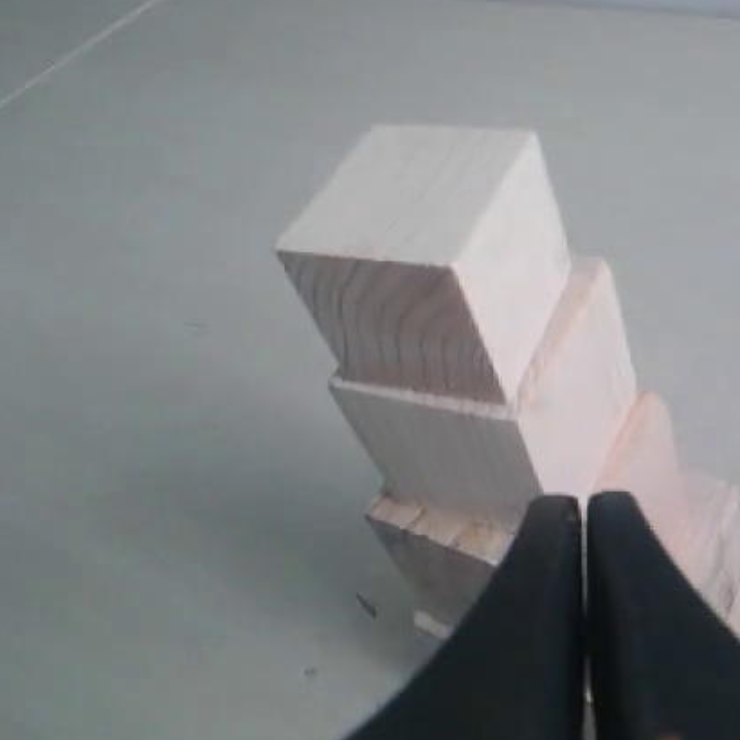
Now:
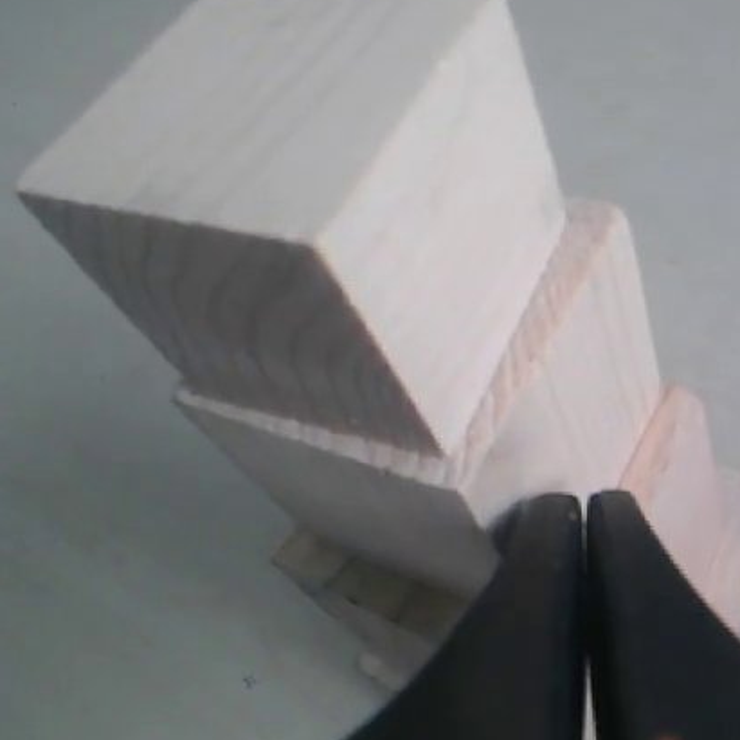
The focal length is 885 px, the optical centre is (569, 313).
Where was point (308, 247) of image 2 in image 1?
[449, 269]
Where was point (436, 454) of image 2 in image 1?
[501, 402]
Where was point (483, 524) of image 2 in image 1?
[529, 450]
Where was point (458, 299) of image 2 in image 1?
[514, 309]
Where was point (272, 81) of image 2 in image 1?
[414, 188]
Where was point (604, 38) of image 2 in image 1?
[588, 146]
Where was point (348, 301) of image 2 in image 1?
[464, 301]
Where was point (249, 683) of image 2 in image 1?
[304, 679]
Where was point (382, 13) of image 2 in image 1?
[471, 149]
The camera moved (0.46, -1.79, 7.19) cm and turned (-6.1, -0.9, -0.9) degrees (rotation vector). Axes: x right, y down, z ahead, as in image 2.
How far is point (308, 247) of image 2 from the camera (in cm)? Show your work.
In image 1: (449, 269)
Lens distortion: small
With the camera's turn undone = (449, 269) rotated by (6.1, 0.9, 0.9) degrees = (463, 172)
Parallax in x = 463 - 308 = 155 px
Pixels from centre = 463 - 569 = -106 px
Depth = (focal length * move right - pixels from centre * move ahead) / parallax = (885 * 0.46 - (-106) * 7.19) / 155 = (407.1 - (-762.14)) / 155 = 1169.24 / 155 = 7.5 cm
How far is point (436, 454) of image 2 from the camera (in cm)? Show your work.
In image 1: (501, 402)
Lens distortion: small
With the camera's turn undone = (501, 402) rotated by (6.1, 0.9, 0.9) degrees = (515, 306)
Parallax in y = 306 - 454 = -148 px
Pixels from centre = 306 - 313 = -7 px
Depth = (focal length * move down - pixels from centre * move ahead) / parallax = (885 * (-1.79) - (-7) * 7.19) / (-148) = (-1584.15 - (-50.33)) / (-148) = -1533.82 / (-148) = 10.4 cm
